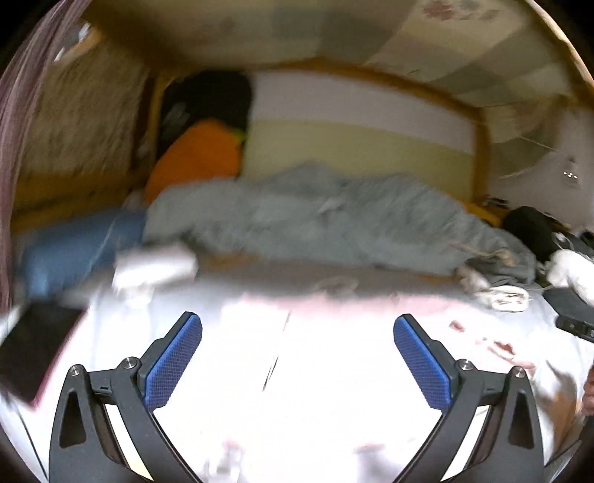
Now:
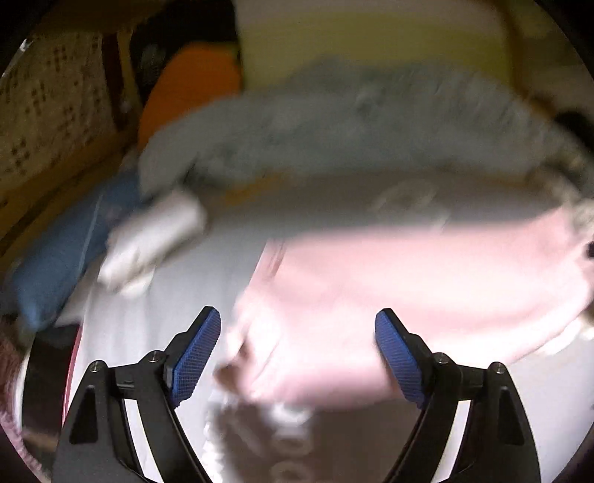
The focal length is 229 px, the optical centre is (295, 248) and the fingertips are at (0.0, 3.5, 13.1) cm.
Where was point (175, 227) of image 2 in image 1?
[175, 266]
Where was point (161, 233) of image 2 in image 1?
[163, 267]
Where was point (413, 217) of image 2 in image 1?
[331, 299]
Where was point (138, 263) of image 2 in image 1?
[143, 284]
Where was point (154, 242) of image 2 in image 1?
[157, 272]
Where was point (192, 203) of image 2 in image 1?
[190, 254]
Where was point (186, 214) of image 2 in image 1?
[185, 263]
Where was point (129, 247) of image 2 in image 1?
[139, 271]
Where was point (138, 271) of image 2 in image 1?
[141, 290]
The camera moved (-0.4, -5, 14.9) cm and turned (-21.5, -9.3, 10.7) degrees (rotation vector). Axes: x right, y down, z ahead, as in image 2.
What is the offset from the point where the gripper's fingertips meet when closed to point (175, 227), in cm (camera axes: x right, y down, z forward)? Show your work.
In image 1: (175, 266)
Lens distortion: large, but it mostly cancels out here
With the camera's turn undone = (175, 266) rotated by (21.5, 9.3, -10.7) degrees = (214, 198)
Shift in x = 214 − 175 = 39 px
Pixels from centre = 214 − 295 = -81 px
Depth = (focal length × move right − pixels from centre × move ahead) ÷ shift = (229 × (-0.4) − (-81) × 14.9) ÷ 39 = (-91.6 − (-1206.9)) ÷ 39 = 1115.3 ÷ 39 = 28.6 cm
Right of the camera ≈ -16.6 cm
Down from the camera ≈ -2.9 cm
From the fingertips = (right, down, depth) − fingertips = (-16.6, -2.9, 28.6) − (0.0, 3.5, 13.1) = (-16.6, -6.4, 15.5) cm
Would the fingertips close on that exact spot? no
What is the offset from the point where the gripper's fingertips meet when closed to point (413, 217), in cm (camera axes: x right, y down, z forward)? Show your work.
In image 1: (331, 299)
Lens distortion: too large to triangulate
Estimated depth ≈ 28.3 cm
Right of the camera ≈ 16.1 cm
Down from the camera ≈ -4.2 cm
From the fingertips = (right, down, depth) − fingertips = (16.1, -4.2, 28.3) − (0.0, 3.5, 13.1) = (16.1, -7.7, 15.2) cm
Would the fingertips close on that exact spot? no
